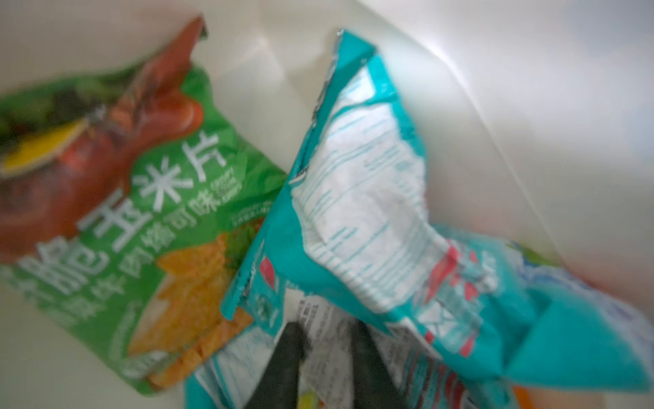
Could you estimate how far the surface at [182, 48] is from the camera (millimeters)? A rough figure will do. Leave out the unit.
90

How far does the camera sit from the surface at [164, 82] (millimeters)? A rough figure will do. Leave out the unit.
84

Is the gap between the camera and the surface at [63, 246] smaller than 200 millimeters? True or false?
true

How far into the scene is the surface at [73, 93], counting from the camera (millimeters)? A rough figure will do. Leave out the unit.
84

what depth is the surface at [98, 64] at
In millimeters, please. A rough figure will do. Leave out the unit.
85

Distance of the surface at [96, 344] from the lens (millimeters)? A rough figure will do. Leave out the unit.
93

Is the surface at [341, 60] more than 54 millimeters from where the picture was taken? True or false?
true

